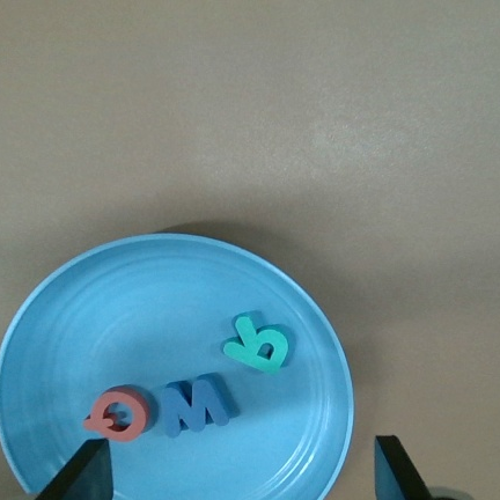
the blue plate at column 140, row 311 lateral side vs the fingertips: left
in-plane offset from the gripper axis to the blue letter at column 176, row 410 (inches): 1.8 left and 1.1 down
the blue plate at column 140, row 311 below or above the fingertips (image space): above
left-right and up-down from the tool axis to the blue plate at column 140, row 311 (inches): 2.6 left and 1.2 up
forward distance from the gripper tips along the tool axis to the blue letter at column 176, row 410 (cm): 9.5
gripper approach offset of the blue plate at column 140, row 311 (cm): 10.0
